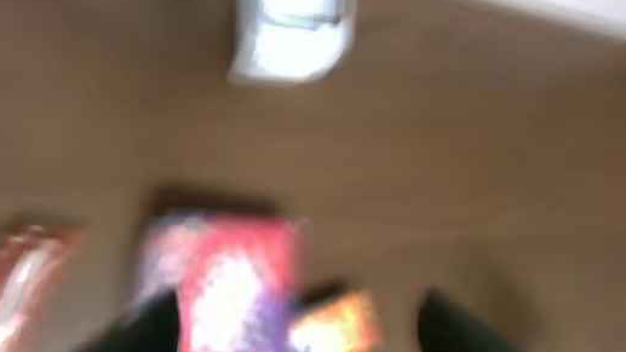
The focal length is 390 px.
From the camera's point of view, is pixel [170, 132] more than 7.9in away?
yes
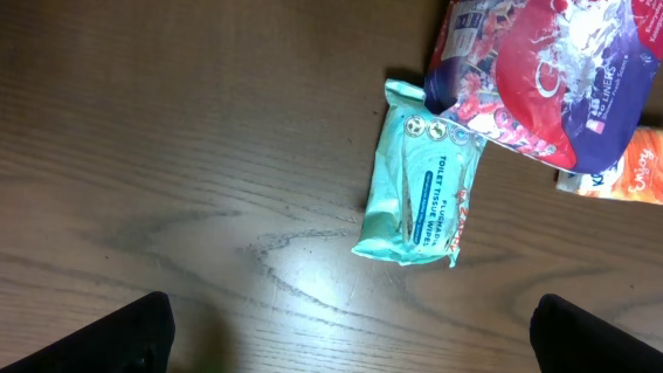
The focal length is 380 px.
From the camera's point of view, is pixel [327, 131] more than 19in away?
no
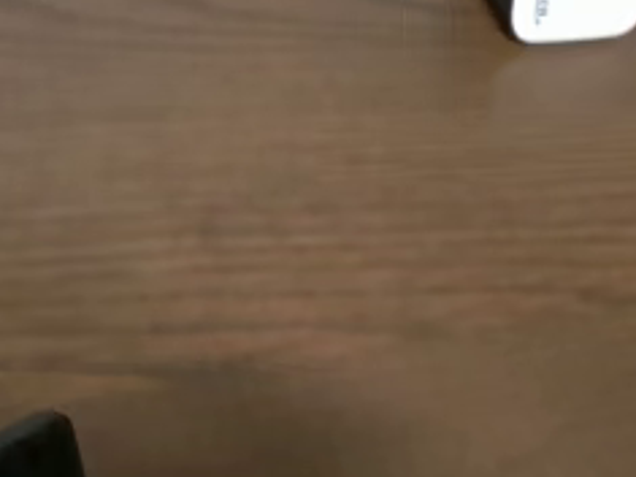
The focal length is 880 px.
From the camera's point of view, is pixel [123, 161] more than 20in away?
no
